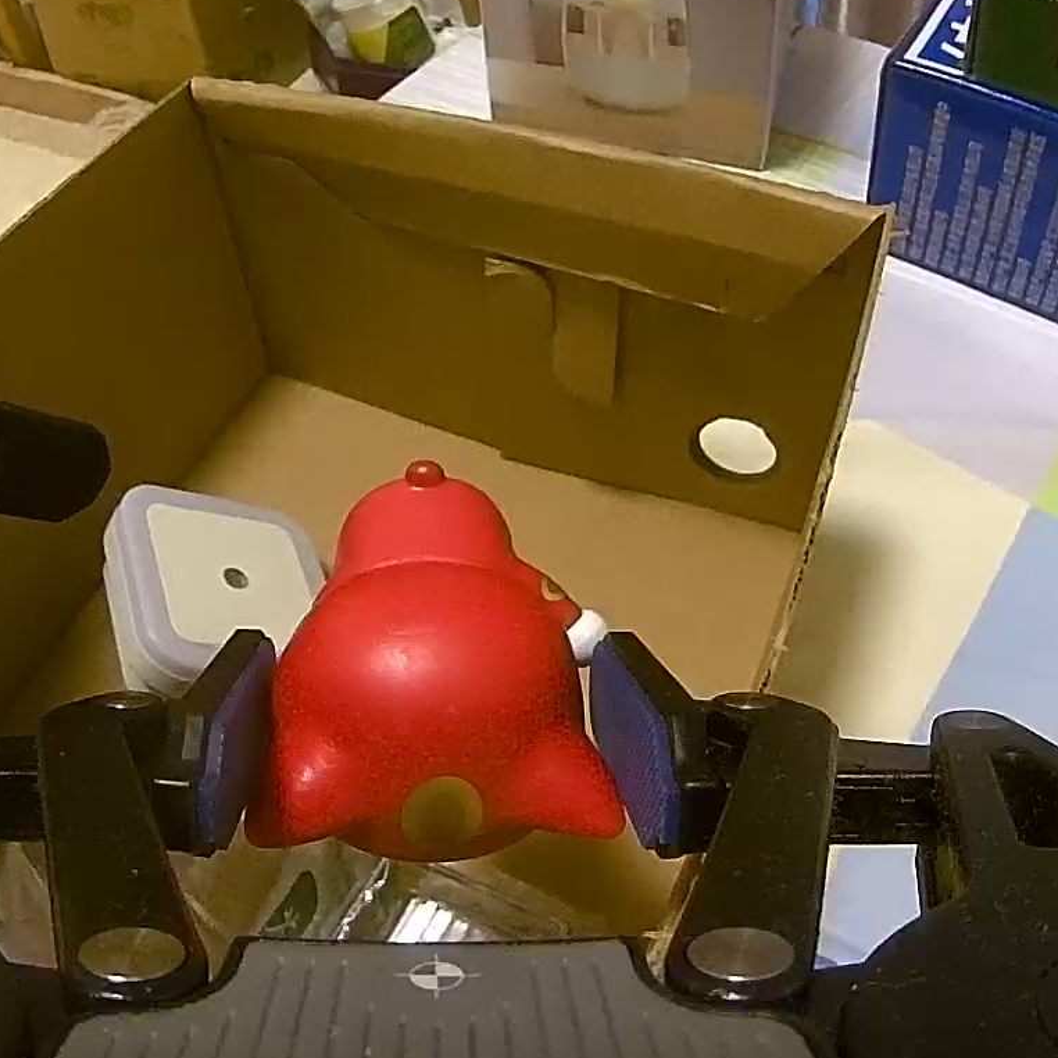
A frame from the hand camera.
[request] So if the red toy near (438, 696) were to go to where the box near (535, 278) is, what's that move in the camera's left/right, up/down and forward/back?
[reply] Right: 0.027 meters, then up: 0.069 meters, then forward: 0.172 meters
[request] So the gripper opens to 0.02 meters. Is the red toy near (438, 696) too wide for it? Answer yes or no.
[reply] Yes
